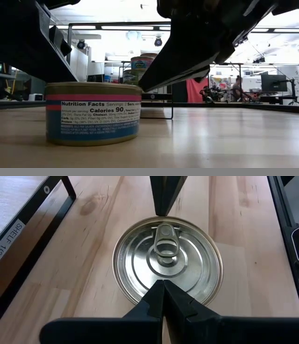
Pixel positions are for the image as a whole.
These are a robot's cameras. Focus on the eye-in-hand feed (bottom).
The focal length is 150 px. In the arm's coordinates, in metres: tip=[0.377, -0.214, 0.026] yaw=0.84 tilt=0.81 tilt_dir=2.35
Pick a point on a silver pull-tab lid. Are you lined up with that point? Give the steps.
Silver pull-tab lid: pixel (166, 260)
Where the gripper would land if lowered straight down: (159, 298)
Gap right in the image ≈ 0.003 m
Gap up in the image ≈ 0.021 m
Image right, in the arm's axes = (cos(yaw), sin(yaw)) = (cos(0.84), sin(0.84)) = (0.667, 0.745)
Image up, in the arm's axes = (-sin(yaw), cos(yaw)) = (-0.745, 0.667)
Move = gap right · image right + gap up · image up = 0.003 · (0.667, 0.745) + 0.021 · (-0.745, 0.667) = (-0.014, 0.016) m
New position = tip + move = (0.377, -0.214) + (-0.014, 0.016) = (0.363, -0.198) m
Distance to move = √((-0.014)² + 0.016²) = 0.021 m
Lined up (within 0.02 m)? 0.021 ≥ 0.02, so no
